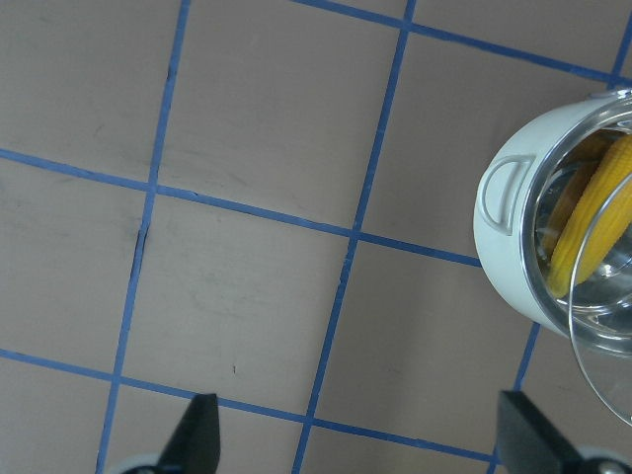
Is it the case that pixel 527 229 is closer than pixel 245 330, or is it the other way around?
pixel 527 229

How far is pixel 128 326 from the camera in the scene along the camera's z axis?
54.7 centimetres

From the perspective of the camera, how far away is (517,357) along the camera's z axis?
1.824ft

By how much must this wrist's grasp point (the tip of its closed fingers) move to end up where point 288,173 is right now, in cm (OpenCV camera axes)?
(-4.8, -13.1, 36.4)

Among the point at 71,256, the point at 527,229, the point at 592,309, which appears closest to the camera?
the point at 527,229

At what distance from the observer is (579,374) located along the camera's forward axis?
1.837 ft

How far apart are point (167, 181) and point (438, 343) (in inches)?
14.71

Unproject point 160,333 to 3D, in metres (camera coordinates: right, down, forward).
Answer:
(-0.192, 0.117, 0.549)

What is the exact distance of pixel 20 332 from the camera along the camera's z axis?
0.547 metres

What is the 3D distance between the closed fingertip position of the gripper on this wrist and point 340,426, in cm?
44.3

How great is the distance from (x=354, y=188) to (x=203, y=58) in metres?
0.220

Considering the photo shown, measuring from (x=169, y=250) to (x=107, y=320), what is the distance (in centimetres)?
11.5

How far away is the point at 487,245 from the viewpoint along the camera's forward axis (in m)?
0.469

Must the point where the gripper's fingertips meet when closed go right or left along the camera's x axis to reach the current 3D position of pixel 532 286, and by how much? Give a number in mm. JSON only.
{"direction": "right", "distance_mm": 178}

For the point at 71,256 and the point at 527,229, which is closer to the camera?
the point at 527,229

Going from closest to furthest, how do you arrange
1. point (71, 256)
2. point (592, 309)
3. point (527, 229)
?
point (527, 229) → point (592, 309) → point (71, 256)

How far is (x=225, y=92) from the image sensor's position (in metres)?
0.511

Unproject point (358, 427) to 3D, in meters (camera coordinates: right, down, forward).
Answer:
(0.048, 0.237, 0.567)

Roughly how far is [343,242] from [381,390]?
190 mm

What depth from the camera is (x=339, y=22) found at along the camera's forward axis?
50.2cm

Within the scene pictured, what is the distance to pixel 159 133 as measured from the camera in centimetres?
51.7

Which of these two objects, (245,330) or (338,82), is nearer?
(338,82)

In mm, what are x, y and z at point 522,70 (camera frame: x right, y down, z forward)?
(226, -185, 510)

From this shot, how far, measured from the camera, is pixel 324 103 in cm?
51.4

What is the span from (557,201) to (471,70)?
17.2cm

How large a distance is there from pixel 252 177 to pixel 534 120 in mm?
310

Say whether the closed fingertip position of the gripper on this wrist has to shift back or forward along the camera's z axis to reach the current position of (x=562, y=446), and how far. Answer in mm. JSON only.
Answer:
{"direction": "back", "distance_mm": 49}
